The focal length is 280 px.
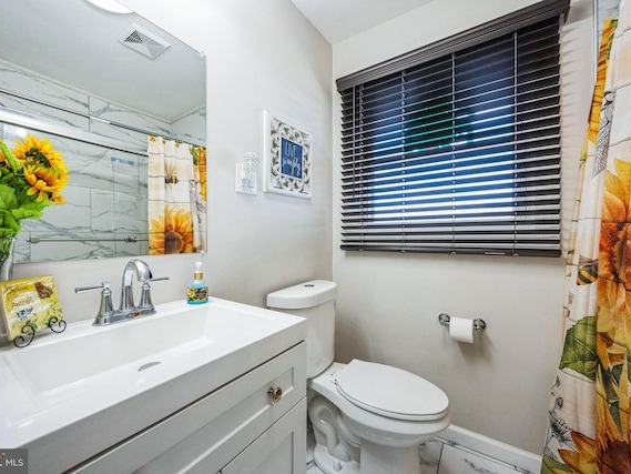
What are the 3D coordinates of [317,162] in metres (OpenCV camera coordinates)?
(0.01, -0.47, 1.74)

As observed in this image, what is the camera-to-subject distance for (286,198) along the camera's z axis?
4.89ft

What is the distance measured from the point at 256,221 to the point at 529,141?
1.31 meters

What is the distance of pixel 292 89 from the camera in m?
1.53

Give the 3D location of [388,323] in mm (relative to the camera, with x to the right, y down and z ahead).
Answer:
(436, 520, 1673)

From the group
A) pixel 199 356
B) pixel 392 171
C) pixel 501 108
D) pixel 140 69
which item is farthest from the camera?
pixel 392 171

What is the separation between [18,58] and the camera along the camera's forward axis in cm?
68

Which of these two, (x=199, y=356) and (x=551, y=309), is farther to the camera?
(x=551, y=309)

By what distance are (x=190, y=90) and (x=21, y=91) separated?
1.62 ft

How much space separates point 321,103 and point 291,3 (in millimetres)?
533

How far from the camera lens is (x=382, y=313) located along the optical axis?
1695 mm

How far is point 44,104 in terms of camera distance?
28.4 inches

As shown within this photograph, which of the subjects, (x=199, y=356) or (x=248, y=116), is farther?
(x=248, y=116)

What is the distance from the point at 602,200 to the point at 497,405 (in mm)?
1060

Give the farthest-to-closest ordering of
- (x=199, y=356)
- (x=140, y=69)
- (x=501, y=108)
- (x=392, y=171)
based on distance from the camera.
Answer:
(x=392, y=171)
(x=501, y=108)
(x=140, y=69)
(x=199, y=356)

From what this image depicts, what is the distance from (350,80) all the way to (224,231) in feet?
4.21

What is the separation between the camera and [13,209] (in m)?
0.63

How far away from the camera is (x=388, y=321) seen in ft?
5.49

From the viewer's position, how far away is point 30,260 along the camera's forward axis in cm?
69

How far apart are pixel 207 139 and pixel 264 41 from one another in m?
0.66

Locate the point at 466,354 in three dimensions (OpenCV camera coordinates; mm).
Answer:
(782, 613, 1465)

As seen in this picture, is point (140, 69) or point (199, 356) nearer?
point (199, 356)

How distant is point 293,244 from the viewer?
1537 mm
